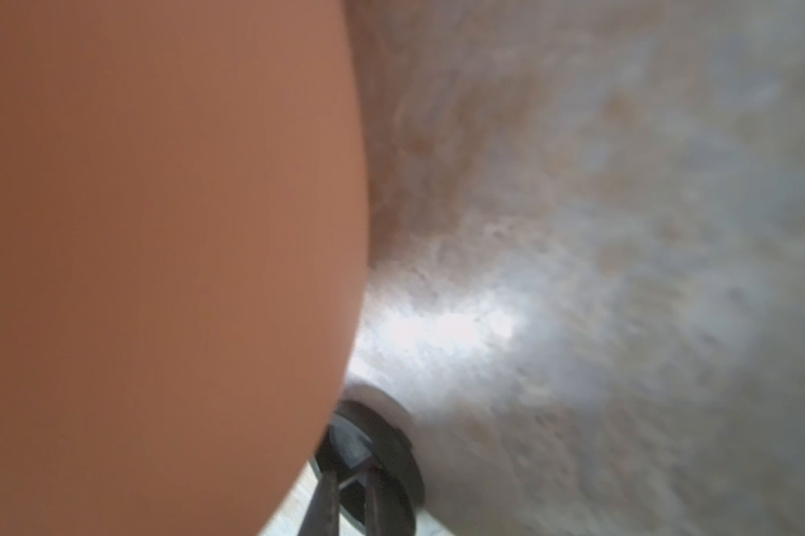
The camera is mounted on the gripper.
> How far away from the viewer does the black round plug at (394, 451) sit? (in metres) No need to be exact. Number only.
0.09
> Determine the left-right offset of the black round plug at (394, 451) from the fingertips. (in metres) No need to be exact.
0.01 right
